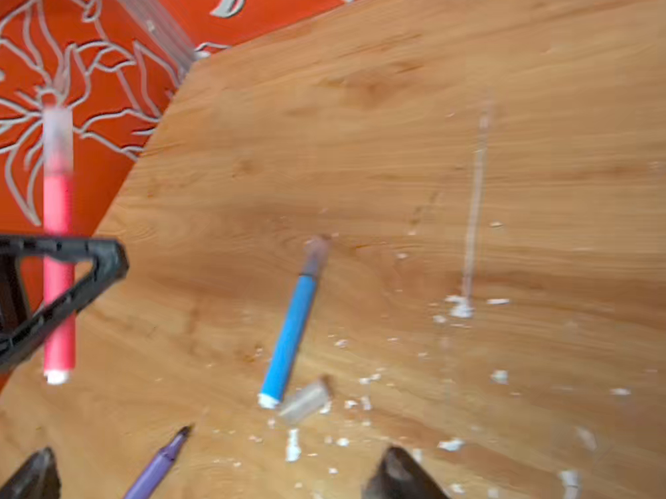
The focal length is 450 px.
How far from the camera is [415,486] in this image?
88 millimetres

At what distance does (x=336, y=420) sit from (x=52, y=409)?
36.9 cm

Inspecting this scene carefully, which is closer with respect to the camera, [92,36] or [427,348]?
[427,348]

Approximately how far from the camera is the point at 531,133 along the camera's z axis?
35.7 cm

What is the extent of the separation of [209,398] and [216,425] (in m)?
0.024

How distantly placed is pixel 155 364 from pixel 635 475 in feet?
1.166

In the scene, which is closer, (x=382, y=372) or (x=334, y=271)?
(x=382, y=372)

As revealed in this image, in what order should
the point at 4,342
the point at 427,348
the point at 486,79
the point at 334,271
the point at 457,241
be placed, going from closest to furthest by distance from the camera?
1. the point at 4,342
2. the point at 427,348
3. the point at 457,241
4. the point at 334,271
5. the point at 486,79

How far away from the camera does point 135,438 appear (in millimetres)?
391

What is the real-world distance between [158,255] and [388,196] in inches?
11.50

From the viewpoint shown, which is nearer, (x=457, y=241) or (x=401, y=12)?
(x=457, y=241)

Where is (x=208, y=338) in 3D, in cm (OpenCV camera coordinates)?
(-11.8, 7.8, 40.8)

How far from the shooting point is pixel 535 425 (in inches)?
10.59

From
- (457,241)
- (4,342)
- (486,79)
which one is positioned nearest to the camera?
(4,342)

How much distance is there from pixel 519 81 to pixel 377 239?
0.157 m

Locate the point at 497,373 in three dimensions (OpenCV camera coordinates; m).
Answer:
(0.087, 0.064, 0.288)

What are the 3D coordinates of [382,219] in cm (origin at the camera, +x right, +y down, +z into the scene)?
(3.5, -2.4, 38.1)

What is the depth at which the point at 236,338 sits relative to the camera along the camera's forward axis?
39.4 centimetres

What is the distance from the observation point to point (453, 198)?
36.0cm

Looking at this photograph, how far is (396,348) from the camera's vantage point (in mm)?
322

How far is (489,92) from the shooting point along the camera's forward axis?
1.296 feet

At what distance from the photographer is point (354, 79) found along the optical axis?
497 millimetres
